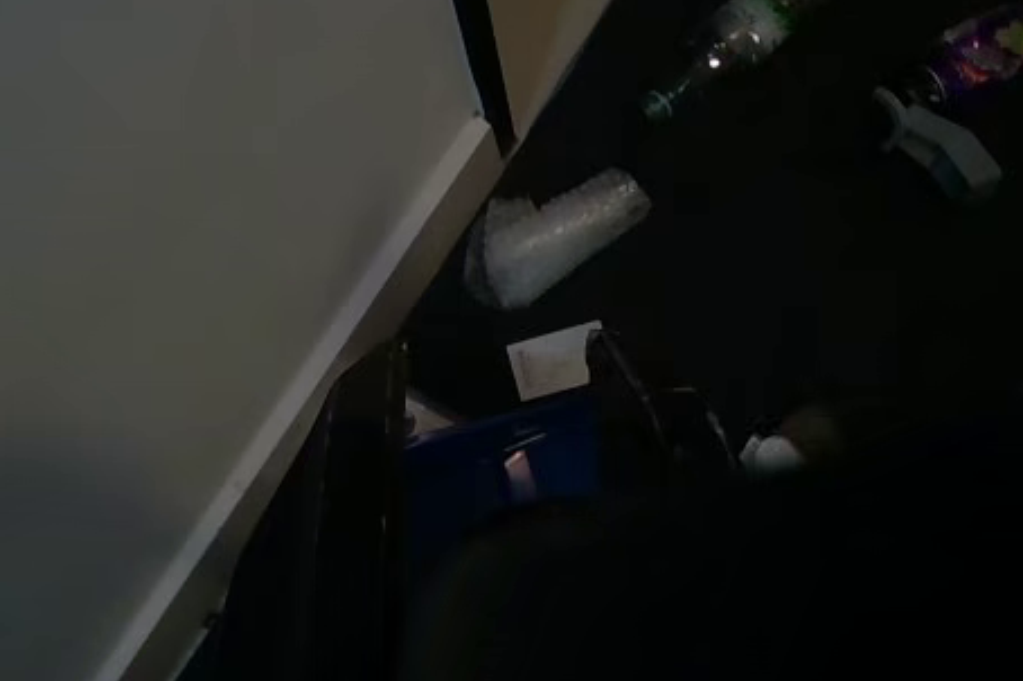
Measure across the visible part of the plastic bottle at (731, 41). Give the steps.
Real span: about 5.1 cm
Opposite edges: (710, 20), (753, 63)
Span in pixels = sqrt((753 - 710)^2 + (63 - 20)^2) = 61 px
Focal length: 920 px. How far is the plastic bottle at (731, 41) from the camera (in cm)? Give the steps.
Depth = focal length * real span / span in pixels = 920 * 5.1 / 61 = 76.9 cm
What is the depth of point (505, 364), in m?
0.716
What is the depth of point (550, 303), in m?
0.728
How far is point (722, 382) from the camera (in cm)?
67.8
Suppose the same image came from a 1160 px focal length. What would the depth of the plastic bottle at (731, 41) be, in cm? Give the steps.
Depth = focal length * real span / span in pixels = 1160 * 5.1 / 61 = 97.0 cm
